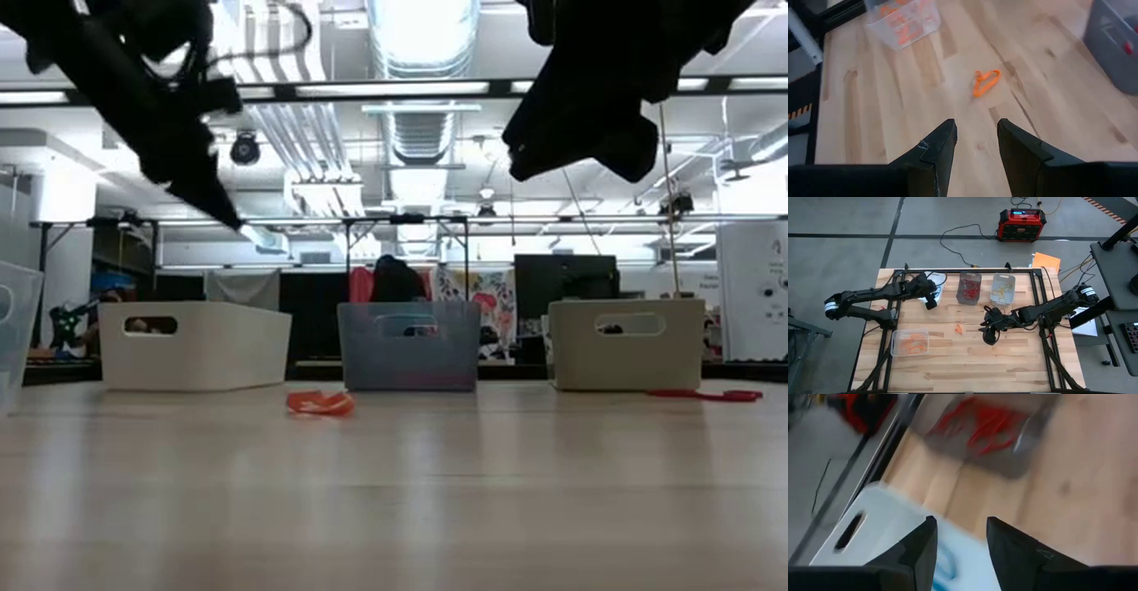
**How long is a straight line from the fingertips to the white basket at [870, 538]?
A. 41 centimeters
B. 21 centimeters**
B

